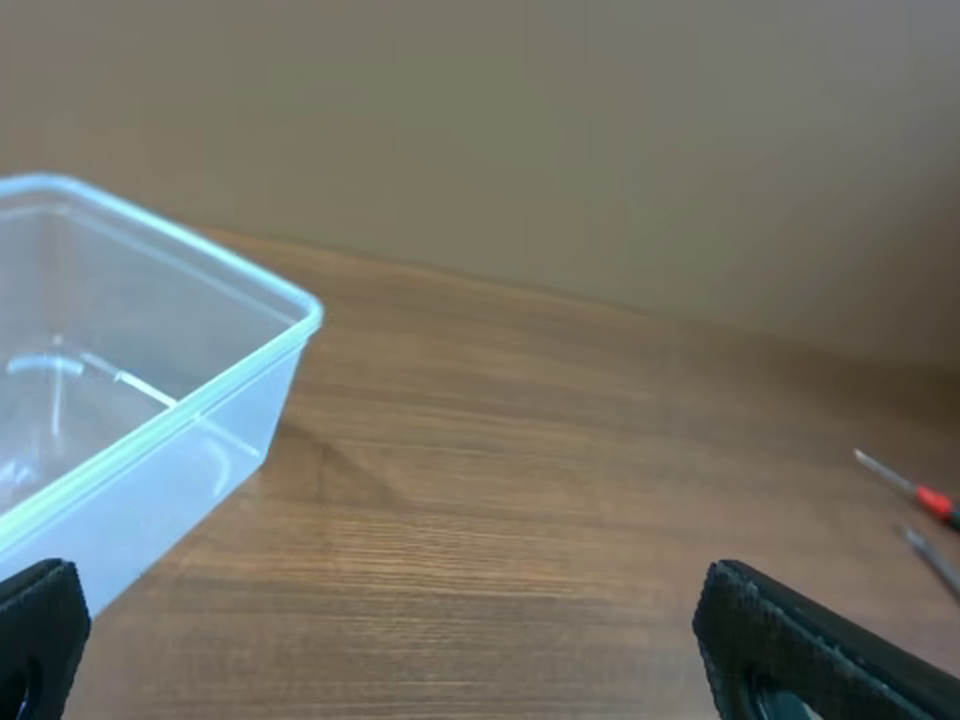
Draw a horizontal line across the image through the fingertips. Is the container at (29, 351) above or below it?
above
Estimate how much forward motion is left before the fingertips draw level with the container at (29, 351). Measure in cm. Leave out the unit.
27.4
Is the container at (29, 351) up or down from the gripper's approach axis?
down
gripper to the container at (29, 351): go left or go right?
left
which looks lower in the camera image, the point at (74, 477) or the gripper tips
the gripper tips
